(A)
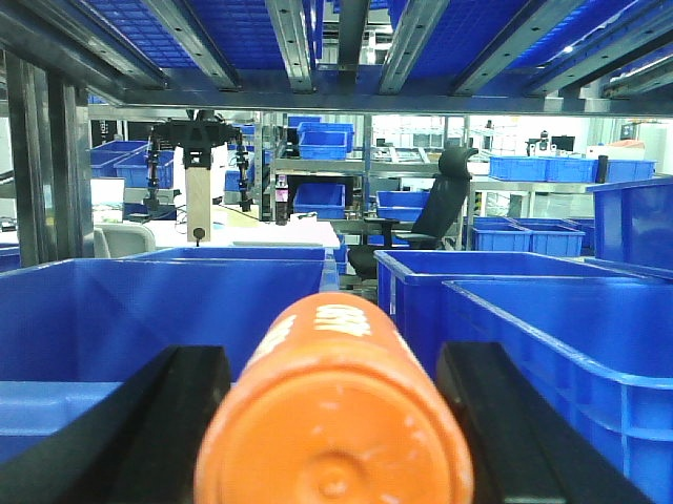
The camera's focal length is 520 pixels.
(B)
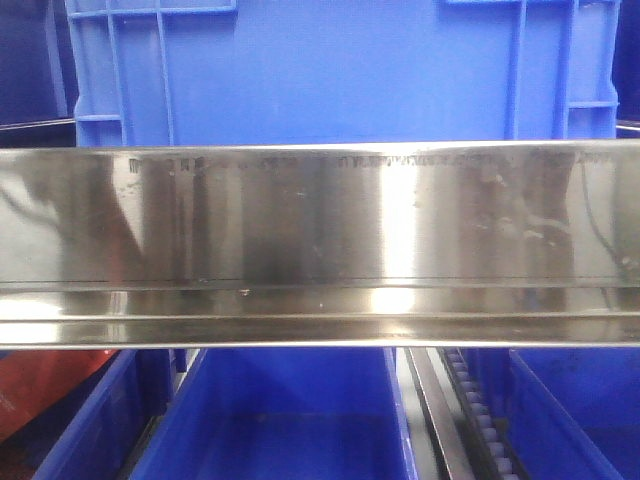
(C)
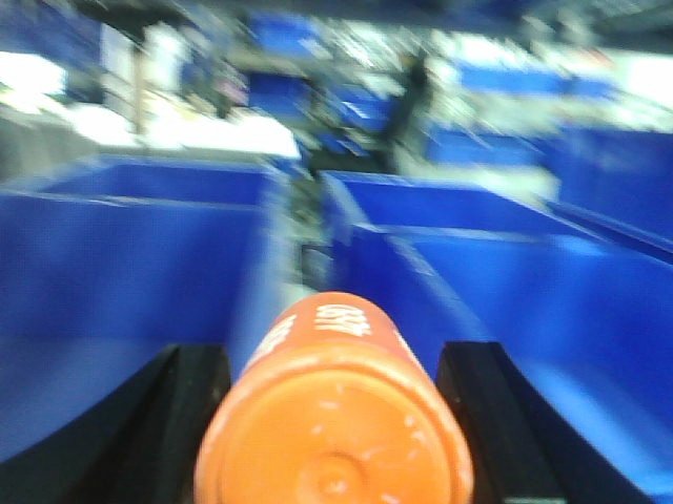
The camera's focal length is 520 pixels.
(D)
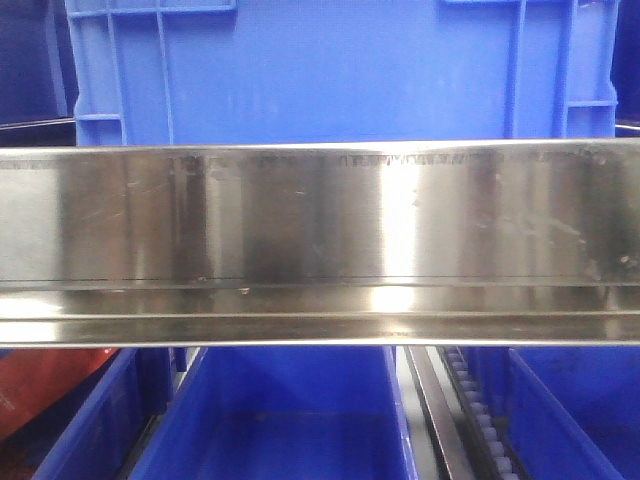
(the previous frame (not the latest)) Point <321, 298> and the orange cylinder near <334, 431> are 8.6 cm apart.
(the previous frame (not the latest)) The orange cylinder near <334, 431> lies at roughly 9.0 cm from the camera.
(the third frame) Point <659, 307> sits 59.6 cm from the camera.
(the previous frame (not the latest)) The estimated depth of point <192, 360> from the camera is 11.2 cm.
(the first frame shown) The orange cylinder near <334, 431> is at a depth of 8.0 cm.
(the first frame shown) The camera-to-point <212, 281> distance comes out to 67.0 cm.
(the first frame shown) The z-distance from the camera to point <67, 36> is 75.6 cm.
